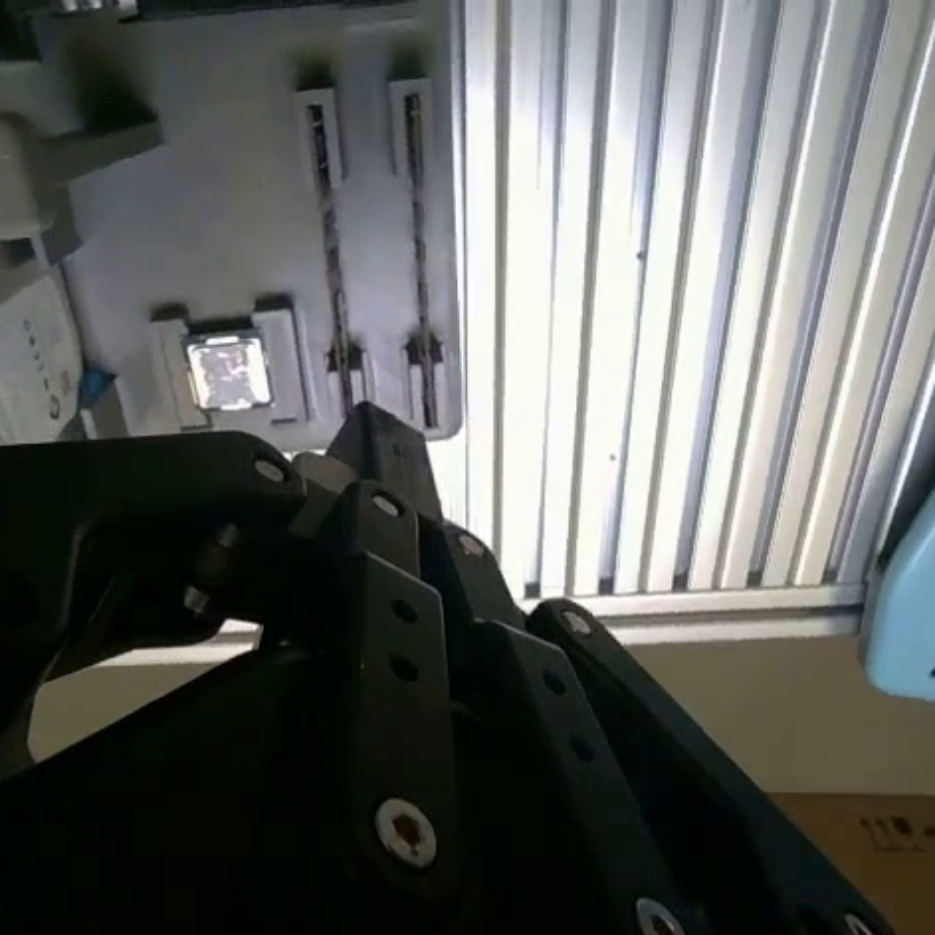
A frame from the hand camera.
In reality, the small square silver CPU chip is 34 mm wide.
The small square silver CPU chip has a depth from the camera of 346 mm.
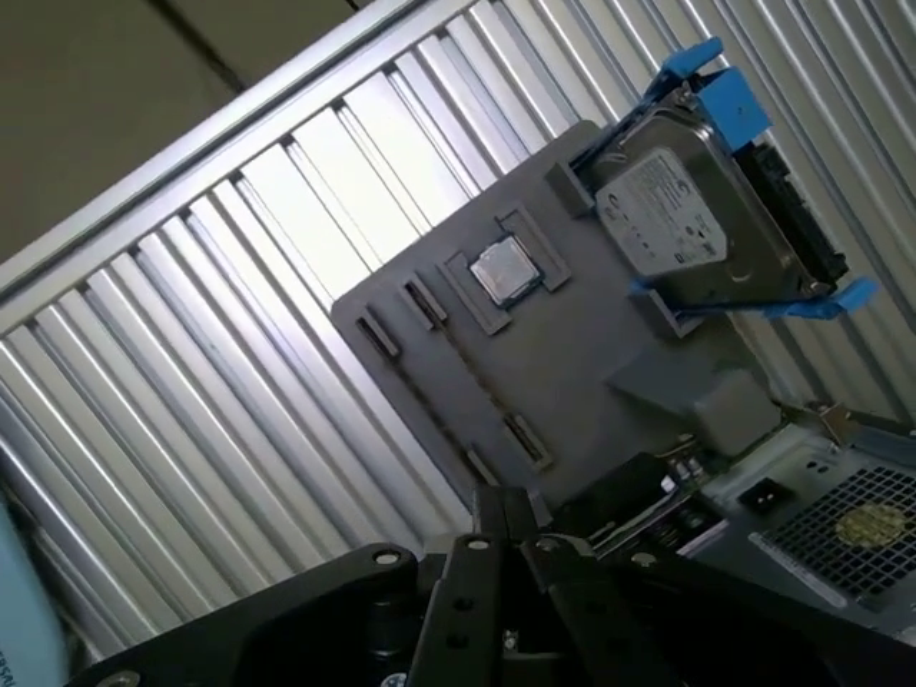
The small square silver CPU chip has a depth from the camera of 344 mm.
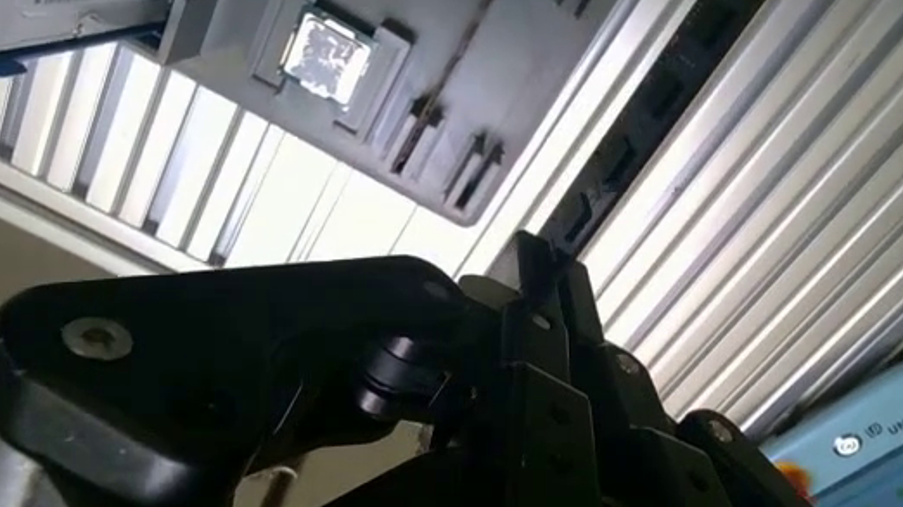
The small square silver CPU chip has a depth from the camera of 317 mm.
